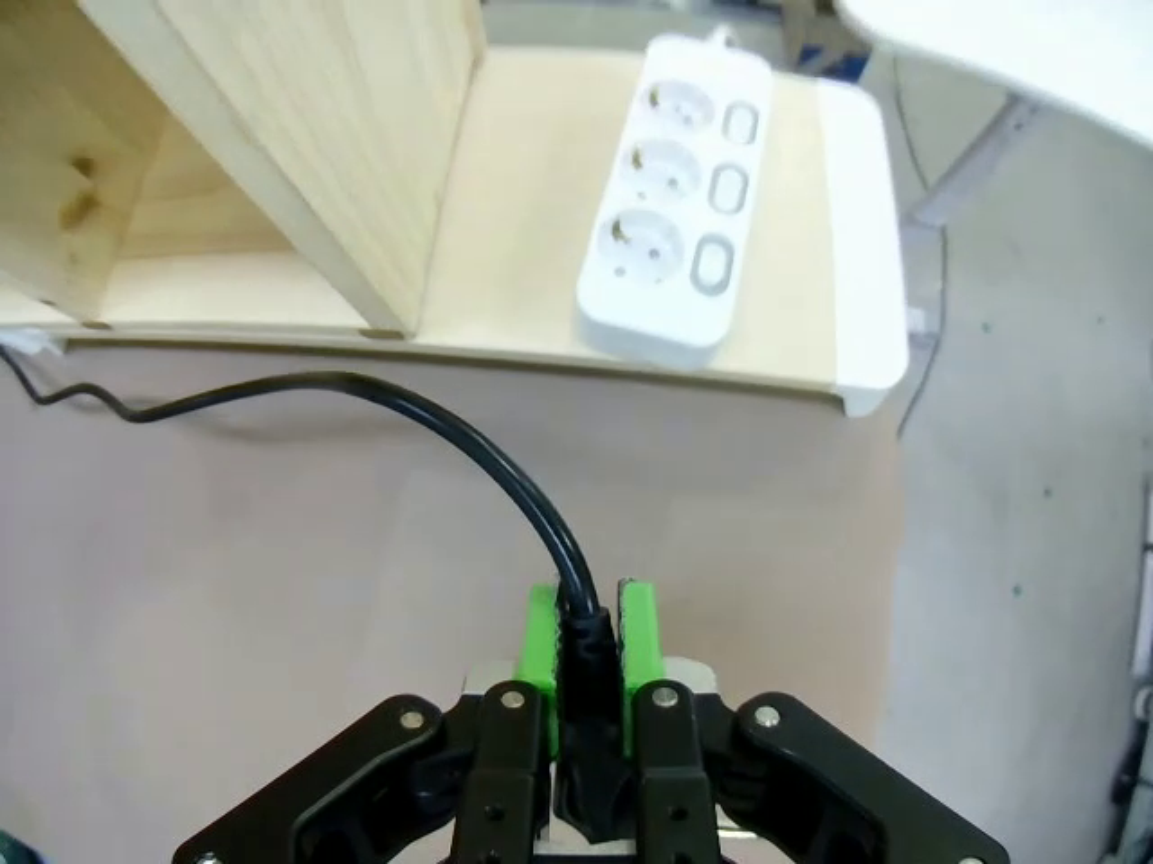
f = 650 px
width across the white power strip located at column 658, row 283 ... 6.8 centimetres.
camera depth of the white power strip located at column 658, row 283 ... 27.4 centimetres.
